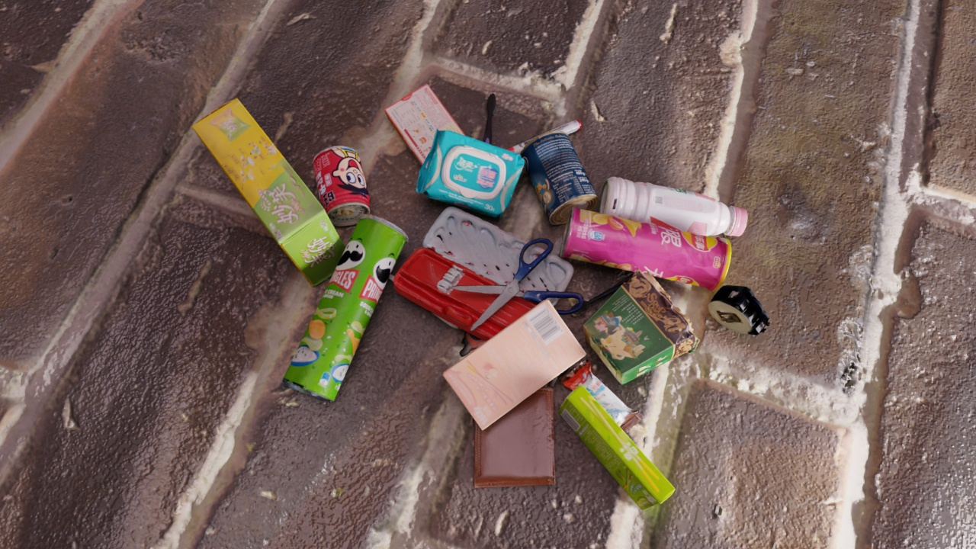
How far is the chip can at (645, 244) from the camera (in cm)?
92.4
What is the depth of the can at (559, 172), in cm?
97.5
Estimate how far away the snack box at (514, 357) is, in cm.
84.7
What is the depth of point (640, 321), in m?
0.830
